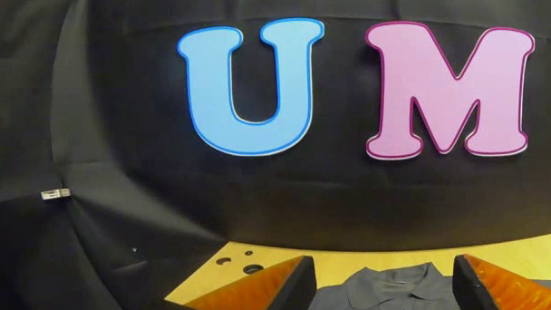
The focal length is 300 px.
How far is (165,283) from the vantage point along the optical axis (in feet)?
2.649

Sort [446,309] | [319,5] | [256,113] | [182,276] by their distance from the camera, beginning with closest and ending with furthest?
[446,309]
[319,5]
[256,113]
[182,276]

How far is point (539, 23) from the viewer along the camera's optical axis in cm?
35.2

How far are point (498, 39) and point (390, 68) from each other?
24.2cm

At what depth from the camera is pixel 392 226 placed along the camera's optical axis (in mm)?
638

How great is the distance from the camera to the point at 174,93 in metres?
0.678

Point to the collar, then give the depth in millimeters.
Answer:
(391, 283), 548 millimeters

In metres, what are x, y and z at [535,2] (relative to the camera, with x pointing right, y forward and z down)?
(0.509, 0.341, -0.375)

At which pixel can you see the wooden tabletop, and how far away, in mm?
[532, 252], 484 mm

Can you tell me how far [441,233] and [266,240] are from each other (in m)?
0.465

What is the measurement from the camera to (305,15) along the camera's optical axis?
1.751ft

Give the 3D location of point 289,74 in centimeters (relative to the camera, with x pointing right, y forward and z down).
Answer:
(2.2, 57.9, -18.5)

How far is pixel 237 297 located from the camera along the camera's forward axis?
0.116 m

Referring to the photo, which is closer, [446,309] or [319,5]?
[446,309]

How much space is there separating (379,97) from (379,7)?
21.1 cm

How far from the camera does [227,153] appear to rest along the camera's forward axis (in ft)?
2.265

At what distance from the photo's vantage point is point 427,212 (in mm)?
595

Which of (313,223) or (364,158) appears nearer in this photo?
(364,158)

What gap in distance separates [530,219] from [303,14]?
0.797 metres
